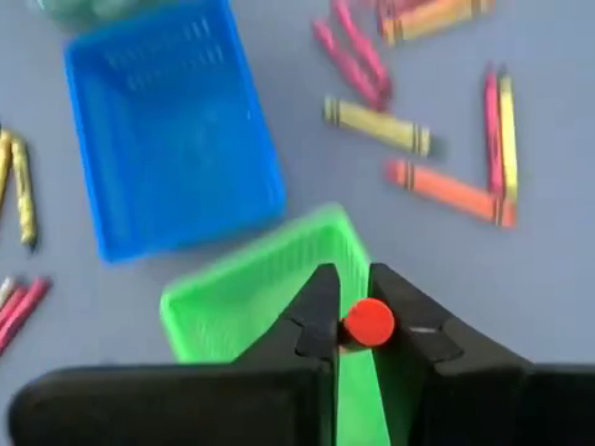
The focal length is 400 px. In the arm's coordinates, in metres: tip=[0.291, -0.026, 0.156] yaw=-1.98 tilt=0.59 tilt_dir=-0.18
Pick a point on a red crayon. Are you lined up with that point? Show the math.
Red crayon: at (368, 323)
Spot straight below the gripper: (369, 301)
Error right in the picture ≈ 0.004 m
Error up in the picture ≈ -0.008 m
Picture right, in the arm's axes = (cos(yaw), sin(yaw)) = (cos(-1.98), sin(-1.98)) = (-0.398, -0.917)
Picture up, in the arm's axes = (-sin(yaw), cos(yaw)) = (0.917, -0.398)
Move = error right × picture right + error up × picture up = 0.004 × (-0.398, -0.917) + (-0.008) × (0.917, -0.398) = (-0.009, 0.000) m
New position = tip + move = (0.291, -0.026) + (-0.009, 0.000) = (0.282, -0.026) m
Distance to move = √((-0.009)² + 0.000²) = 0.009 m
Lined up (within 0.02 m)? 0.009 < 0.02, so yes
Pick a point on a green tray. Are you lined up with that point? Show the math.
Green tray: at (268, 297)
Spot straight below the gripper: (369, 301)
Error right in the picture ≈ -0.067 m
Error up in the picture ≈ 0.003 m
Picture right, in the arm's axes = (cos(yaw), sin(yaw)) = (cos(-1.98), sin(-1.98)) = (-0.398, -0.917)
Picture up, in the arm's axes = (-sin(yaw), cos(yaw)) = (0.917, -0.398)
Move = error right × picture right + error up × picture up = -0.067 × (-0.398, -0.917) + 0.003 × (0.917, -0.398) = (0.029, 0.060) m
New position = tip + move = (0.291, -0.026) + (0.029, 0.060) = (0.320, 0.034) m
Distance to move = √(0.029² + 0.060²) = 0.067 m
Lined up (within 0.02 m)? 0.067 ≥ 0.02, so no
